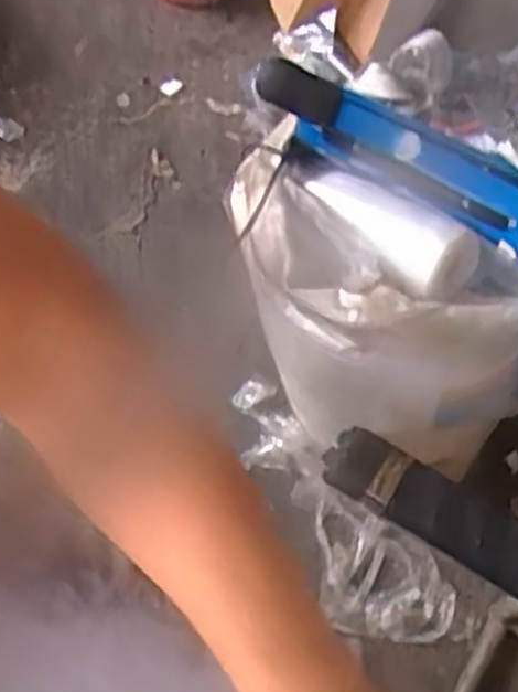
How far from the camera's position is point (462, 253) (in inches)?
27.51

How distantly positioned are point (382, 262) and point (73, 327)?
431 mm

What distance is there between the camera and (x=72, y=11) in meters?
1.382

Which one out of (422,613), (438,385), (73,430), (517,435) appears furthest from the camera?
(517,435)

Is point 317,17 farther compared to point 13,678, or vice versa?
point 317,17

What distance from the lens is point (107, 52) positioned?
1.334 metres

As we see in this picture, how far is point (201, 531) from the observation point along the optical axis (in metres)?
0.361

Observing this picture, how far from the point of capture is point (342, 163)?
0.781m

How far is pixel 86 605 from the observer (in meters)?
0.467

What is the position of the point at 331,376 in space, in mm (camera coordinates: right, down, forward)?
(68, 29, 788)

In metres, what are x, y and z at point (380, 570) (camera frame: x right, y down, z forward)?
(0.145, 0.267, 1.000)

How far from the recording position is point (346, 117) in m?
0.683

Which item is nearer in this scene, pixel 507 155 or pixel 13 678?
pixel 13 678

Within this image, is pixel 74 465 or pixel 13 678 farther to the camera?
pixel 13 678

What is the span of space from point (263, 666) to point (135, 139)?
103.2 cm

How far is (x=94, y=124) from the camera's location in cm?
127.5

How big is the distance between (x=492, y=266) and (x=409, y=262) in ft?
0.263

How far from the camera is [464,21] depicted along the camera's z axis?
3.737 feet

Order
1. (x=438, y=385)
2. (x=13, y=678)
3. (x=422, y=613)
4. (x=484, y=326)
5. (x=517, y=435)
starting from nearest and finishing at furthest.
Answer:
(x=13, y=678) → (x=484, y=326) → (x=438, y=385) → (x=422, y=613) → (x=517, y=435)

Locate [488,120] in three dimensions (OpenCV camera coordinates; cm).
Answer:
(20.9, -20.5, 75.8)

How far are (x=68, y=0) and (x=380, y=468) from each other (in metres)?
1.171

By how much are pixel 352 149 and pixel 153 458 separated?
1.617ft

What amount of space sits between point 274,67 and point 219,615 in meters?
0.472
